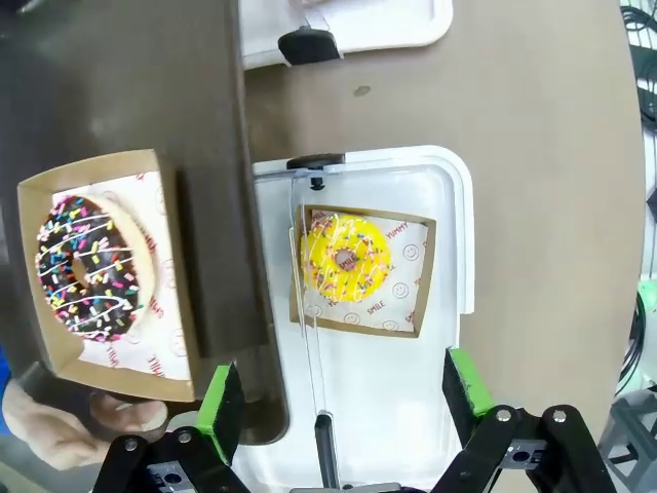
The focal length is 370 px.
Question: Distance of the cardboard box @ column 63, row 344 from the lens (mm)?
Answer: It's roughly 206 millimeters from the lens.

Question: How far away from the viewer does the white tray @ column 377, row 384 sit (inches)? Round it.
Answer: I'd say 17 inches.

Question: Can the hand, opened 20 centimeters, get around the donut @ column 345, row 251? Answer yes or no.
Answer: yes

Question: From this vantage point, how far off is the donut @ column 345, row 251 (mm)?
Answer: The camera is 376 millimeters from the donut @ column 345, row 251.

